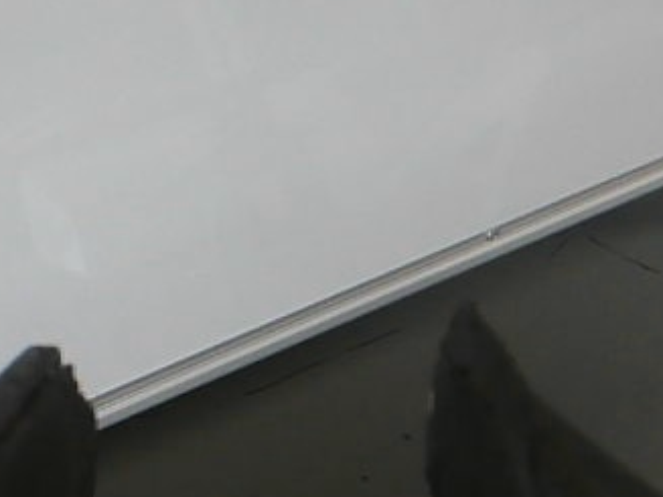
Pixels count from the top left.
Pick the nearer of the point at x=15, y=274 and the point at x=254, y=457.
Checking the point at x=15, y=274 against the point at x=254, y=457, the one with less depth is the point at x=15, y=274.
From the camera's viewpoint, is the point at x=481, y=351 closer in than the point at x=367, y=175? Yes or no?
yes
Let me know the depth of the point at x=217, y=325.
The point at x=217, y=325 lies at roughly 45.0 centimetres from the camera.
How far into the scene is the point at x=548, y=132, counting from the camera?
The point at x=548, y=132 sits 48.0 centimetres from the camera.
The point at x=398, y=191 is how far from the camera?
From the viewpoint of this photo, the point at x=398, y=191 is 45.7 centimetres away.
